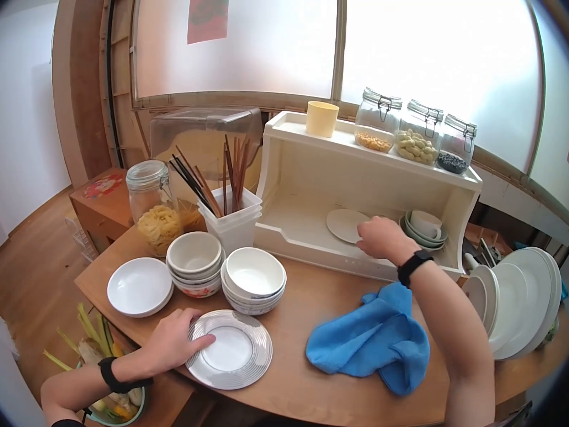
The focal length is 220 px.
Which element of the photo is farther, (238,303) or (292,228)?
(292,228)

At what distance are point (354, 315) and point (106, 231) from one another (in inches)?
40.58

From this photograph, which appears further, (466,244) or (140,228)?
(466,244)

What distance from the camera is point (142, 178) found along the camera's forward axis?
372mm

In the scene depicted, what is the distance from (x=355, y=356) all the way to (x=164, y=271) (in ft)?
1.306

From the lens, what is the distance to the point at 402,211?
0.629 m

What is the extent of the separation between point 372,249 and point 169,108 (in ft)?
2.675

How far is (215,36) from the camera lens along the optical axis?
0.526 meters

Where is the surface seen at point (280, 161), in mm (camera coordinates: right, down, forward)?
(-11, -158, 653)

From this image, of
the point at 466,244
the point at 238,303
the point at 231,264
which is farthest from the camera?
the point at 466,244

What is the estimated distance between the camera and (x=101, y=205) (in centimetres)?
72.4

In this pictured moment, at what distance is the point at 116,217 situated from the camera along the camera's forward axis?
687mm

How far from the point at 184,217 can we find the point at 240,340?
0.335 meters

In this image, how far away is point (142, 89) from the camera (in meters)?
0.724

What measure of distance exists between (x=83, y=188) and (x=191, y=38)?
37.57 inches

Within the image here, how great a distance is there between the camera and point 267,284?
0.376 metres

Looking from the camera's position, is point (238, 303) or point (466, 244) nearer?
point (238, 303)

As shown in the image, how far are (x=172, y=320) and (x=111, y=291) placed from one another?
16.1 cm

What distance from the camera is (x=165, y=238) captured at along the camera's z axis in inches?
17.15

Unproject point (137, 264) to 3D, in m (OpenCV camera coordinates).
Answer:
(-0.310, 0.111, 0.377)

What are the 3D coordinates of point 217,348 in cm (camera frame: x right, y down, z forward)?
(-10.8, 22.8, 30.3)

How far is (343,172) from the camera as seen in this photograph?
0.626m

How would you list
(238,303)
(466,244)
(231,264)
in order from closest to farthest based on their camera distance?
(238,303), (231,264), (466,244)
